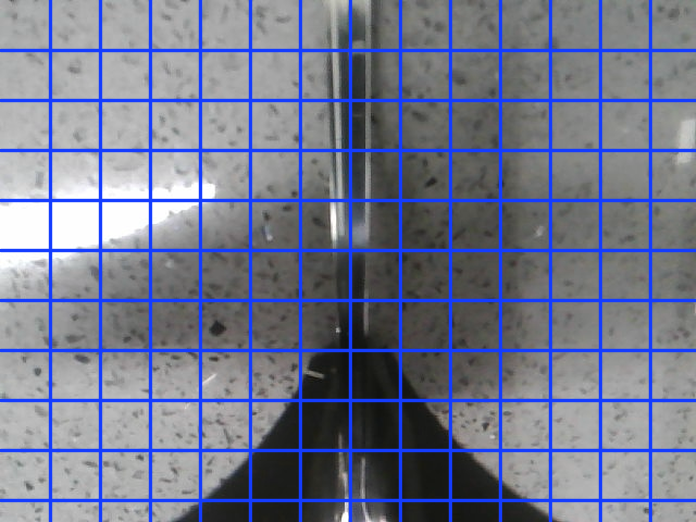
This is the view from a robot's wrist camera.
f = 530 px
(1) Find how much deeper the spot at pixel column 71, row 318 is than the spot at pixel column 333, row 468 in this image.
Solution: 0.9 inches.
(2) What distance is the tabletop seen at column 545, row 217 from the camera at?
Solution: 4.7 inches.
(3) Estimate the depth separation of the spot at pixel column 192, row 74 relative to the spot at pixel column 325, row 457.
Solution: 0.8 inches.
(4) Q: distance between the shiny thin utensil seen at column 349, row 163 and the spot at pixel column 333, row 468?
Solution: 2.2 inches.
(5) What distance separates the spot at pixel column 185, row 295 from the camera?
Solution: 4.5 inches.
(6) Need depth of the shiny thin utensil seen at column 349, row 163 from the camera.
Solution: 4.2 inches.
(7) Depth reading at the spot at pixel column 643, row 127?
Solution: 4.5 inches.
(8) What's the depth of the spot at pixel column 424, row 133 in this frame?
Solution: 4.3 inches.
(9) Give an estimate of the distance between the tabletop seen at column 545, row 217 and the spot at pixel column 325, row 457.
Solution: 2.8 inches.
